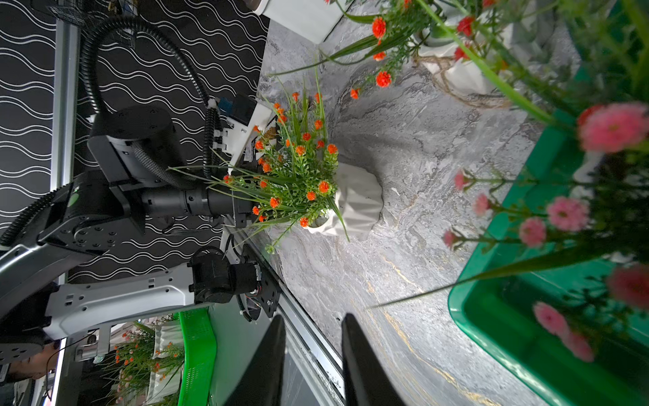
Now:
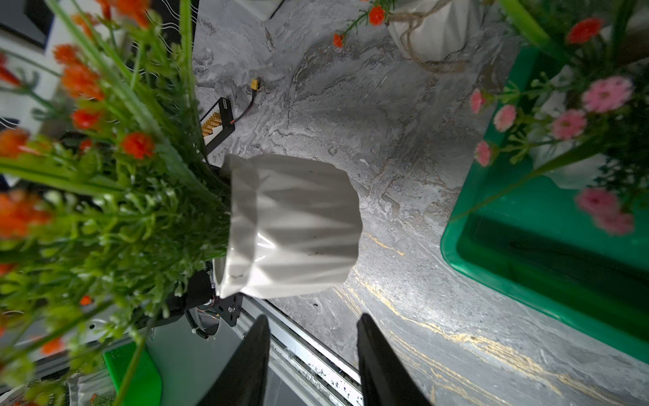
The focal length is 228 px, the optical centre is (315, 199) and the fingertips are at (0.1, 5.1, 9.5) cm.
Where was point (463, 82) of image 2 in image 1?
[509, 120]
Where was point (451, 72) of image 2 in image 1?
[497, 107]
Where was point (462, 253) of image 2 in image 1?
[470, 314]
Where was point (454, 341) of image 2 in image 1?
[468, 399]
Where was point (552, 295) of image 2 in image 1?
[564, 389]
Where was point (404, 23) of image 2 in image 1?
[435, 65]
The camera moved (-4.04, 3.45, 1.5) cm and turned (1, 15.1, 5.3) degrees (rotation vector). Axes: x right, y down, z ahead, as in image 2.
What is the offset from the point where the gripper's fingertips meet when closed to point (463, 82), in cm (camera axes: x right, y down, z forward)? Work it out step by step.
Match in image 1: (509, 120)
Lens distortion: small
Without the rotation = (509, 120) rotated by (-1, -15.1, -5.3) degrees = (416, 124)
Disparity in x = 416 − 463 = -47 px
Pixels from centre = 416 − 315 = 101 px
Depth = (focal length × move right − pixels from centre × move ahead) / disparity = (228 × (-4.04) − 101 × 1.5) / (-47) = (-921.12 − 151.5) / (-47) = -1072.62 / (-47) = 22.8 cm
Right of the camera ≈ 14.9 cm
Down from the camera ≈ -10.9 cm
From the fingertips = (right, down, depth) − fingertips = (14.9, -10.9, 22.8) − (0.1, 5.1, 9.5) = (14.8, -16.0, 13.3) cm
Would closing now pinch that exact spot? no
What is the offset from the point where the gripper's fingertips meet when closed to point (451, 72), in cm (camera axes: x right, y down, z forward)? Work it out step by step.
Match in image 1: (497, 107)
Lens distortion: small
Without the rotation = (497, 107) rotated by (-1, -15.1, -5.3) degrees = (406, 113)
Disparity in x = 406 − 451 = -45 px
Pixels from centre = 406 − 315 = 91 px
Depth = (focal length × move right − pixels from centre × move ahead) / disparity = (228 × (-4.04) − 91 × 1.5) / (-45) = (-921.12 − 136.5) / (-45) = -1057.62 / (-45) = 23.5 cm
Right of the camera ≈ 14.1 cm
Down from the camera ≈ -12.2 cm
From the fingertips = (right, down, depth) − fingertips = (14.1, -12.2, 23.5) − (0.1, 5.1, 9.5) = (14.0, -17.3, 14.0) cm
Would closing now pinch that exact spot? no
